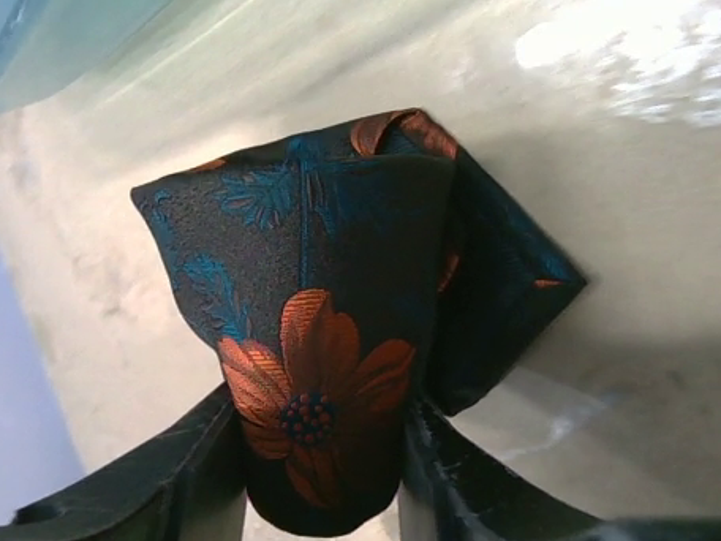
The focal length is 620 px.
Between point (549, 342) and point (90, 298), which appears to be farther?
point (90, 298)

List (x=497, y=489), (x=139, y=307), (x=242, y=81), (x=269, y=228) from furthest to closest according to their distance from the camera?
(x=139, y=307)
(x=242, y=81)
(x=269, y=228)
(x=497, y=489)

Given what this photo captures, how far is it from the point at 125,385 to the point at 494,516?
0.333 meters

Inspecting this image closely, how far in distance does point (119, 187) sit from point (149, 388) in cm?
11.5

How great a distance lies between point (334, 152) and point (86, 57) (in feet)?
0.577

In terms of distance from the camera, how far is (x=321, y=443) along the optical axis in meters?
0.112

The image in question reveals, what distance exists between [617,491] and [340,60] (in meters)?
0.123

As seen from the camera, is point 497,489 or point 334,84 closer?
point 497,489

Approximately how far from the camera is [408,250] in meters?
0.114

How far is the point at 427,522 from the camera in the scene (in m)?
0.081

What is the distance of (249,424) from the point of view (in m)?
0.115

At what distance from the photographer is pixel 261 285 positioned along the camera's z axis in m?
0.109

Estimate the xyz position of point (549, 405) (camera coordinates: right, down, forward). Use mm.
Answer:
(44, 32, 144)

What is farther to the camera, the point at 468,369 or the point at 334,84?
the point at 334,84

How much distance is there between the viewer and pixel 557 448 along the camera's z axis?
14.6 centimetres

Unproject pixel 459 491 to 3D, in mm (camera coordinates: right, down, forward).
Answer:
(13, 29, 81)

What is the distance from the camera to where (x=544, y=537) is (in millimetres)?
63

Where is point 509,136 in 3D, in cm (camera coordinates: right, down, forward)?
(3.2, -2.8, 13.1)

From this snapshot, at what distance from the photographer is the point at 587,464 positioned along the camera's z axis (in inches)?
5.54

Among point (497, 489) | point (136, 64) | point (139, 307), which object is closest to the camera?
point (497, 489)

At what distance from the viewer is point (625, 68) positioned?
110mm

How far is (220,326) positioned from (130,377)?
0.265 m

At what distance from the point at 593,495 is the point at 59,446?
502 mm
